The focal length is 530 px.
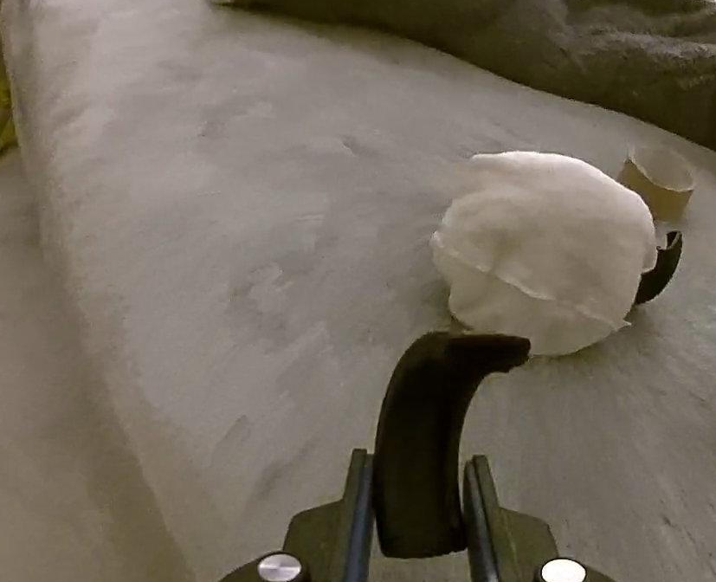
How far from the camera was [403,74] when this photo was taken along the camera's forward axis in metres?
0.343

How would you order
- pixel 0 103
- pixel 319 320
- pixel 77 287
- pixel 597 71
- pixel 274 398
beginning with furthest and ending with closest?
pixel 0 103 → pixel 597 71 → pixel 77 287 → pixel 319 320 → pixel 274 398

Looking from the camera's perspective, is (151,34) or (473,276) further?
(151,34)

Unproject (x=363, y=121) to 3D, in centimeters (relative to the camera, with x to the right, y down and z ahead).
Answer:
(0.1, -9.6, 29.1)

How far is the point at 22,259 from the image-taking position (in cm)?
80.4

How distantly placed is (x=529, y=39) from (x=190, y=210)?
0.269m

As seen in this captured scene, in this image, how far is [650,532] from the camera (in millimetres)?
129

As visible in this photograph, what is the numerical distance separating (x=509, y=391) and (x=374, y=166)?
0.451ft

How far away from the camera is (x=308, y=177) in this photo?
249 mm

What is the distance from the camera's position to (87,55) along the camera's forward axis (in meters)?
0.389

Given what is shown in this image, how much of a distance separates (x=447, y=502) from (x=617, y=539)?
0.069m

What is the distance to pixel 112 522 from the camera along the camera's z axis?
51.9 cm

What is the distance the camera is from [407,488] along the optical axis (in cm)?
10.3

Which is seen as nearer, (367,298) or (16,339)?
(367,298)

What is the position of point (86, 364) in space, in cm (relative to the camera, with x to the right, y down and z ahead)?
(-12.2, 3.0, 21.3)

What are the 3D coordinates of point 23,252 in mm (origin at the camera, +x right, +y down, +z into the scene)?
(-600, -80, 816)

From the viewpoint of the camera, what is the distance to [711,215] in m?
0.259

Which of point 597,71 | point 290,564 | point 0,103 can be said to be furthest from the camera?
point 0,103

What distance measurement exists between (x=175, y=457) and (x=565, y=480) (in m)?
0.126

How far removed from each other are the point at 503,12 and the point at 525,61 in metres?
0.042

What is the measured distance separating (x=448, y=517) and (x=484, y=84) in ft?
1.041

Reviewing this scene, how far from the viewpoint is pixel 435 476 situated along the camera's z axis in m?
0.102

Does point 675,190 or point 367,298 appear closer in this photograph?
point 367,298
